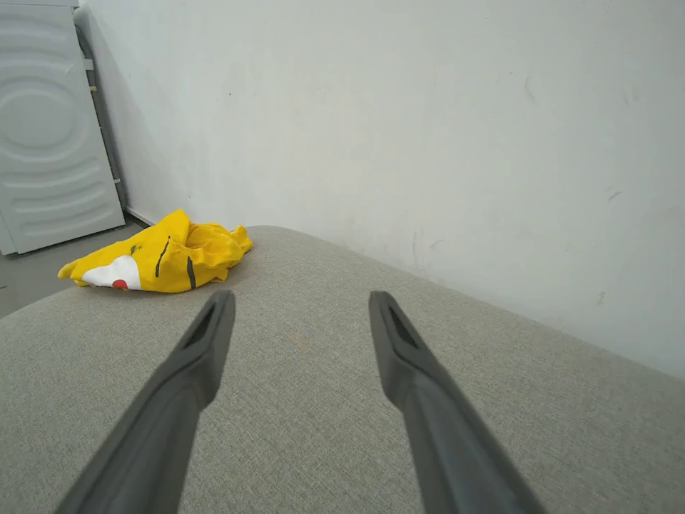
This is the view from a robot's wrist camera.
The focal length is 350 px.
**Question:** Under 900 millimeters from the camera, the surface at (123, 174)? Write 1 for yes and 0 for no.
**Answer:** 0

**Question:** Tell which is farther away: the plain white wall seen at (419, 128) or the surface at (304, 319).
**Answer:** The plain white wall seen at (419, 128).

**Question:** I'm checking: the surface at (125, 385) further than 130 millimeters from the camera? Write 1 for yes and 0 for no.
**Answer:** 1

**Question:** Do you think the surface at (675, 450) or the surface at (131, 87) is closer to the camera?
**Answer:** The surface at (675, 450).

**Question:** what depth is the surface at (303, 152) at
**Answer:** Approximately 723 millimeters.

**Question:** Please tell me the depth of the surface at (489, 208) as seen from the camera.
**Answer:** Approximately 522 millimeters.

